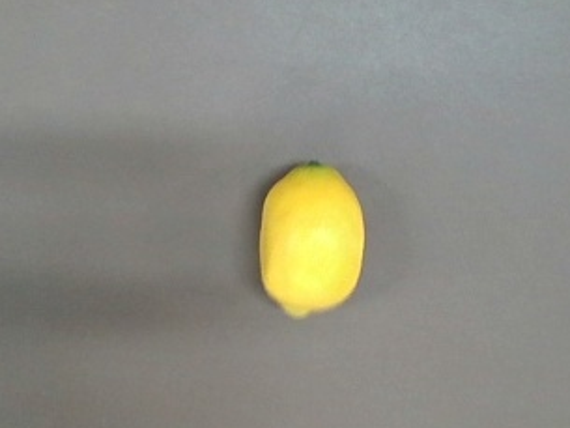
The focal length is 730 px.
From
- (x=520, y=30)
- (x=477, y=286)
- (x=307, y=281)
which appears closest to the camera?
(x=307, y=281)

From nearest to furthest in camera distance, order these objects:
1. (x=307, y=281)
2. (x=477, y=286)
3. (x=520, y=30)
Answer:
(x=307, y=281), (x=520, y=30), (x=477, y=286)

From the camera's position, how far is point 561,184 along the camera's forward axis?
0.45 m

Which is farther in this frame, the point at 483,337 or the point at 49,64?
the point at 483,337

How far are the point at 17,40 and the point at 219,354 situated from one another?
229 mm

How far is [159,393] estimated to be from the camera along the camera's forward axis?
1.547 ft

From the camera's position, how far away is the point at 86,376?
18.41 inches

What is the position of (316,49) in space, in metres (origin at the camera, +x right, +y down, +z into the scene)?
(0.018, -0.096, 0.432)

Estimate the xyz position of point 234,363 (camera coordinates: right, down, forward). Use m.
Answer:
(-0.033, 0.098, 0.469)

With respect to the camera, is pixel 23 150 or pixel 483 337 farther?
pixel 483 337

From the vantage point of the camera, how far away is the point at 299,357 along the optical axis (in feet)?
1.54

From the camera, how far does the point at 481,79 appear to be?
0.44m

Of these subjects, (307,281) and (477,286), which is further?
(477,286)

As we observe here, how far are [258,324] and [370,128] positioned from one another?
142mm

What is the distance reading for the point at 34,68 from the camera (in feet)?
1.40

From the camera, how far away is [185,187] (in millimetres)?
446

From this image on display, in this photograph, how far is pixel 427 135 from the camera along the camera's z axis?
0.44 meters

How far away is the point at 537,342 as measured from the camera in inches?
18.60

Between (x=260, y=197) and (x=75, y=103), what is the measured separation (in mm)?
124

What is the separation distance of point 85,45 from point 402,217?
0.22 m

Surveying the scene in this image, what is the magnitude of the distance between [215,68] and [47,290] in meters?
0.18

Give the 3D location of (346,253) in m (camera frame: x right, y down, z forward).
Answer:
(0.034, 0.022, 0.405)

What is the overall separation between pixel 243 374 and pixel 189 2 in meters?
0.23
